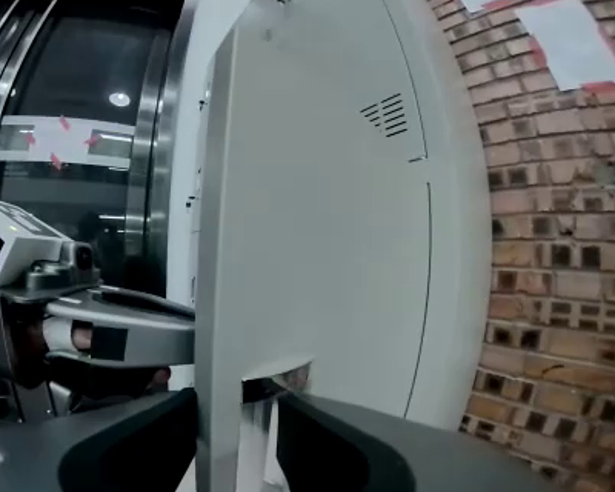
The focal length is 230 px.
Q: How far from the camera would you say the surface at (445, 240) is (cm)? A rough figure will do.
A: 25
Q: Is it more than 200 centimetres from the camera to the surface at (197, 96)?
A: no
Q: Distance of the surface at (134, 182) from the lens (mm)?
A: 889
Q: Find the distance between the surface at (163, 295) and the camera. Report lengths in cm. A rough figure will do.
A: 82
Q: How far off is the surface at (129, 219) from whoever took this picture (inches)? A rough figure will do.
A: 34
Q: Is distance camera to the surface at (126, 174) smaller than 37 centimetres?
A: no
